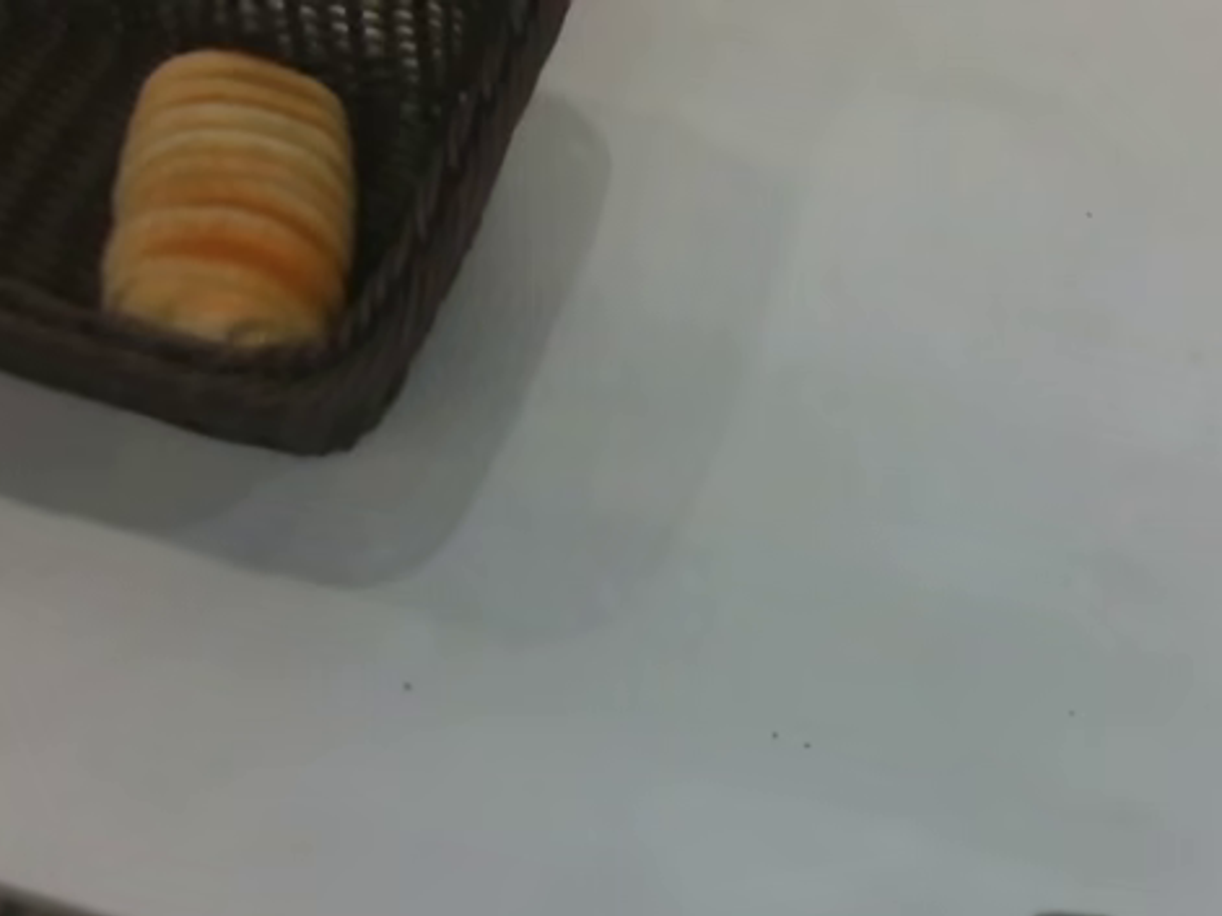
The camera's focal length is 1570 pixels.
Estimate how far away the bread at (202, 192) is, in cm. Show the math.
Real size ≈ 6.5 cm
Edge pixels: (117, 175), (354, 222)
Size in the image = √((354 − 117)² + (222 − 175)²) = 242 px
Distance from the camera = focal length × real size / size in the image = 1570 × 6.5 / 242 = 42.2 cm
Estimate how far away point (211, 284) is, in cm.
40.1
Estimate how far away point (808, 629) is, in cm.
46.5
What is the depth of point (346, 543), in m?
0.470
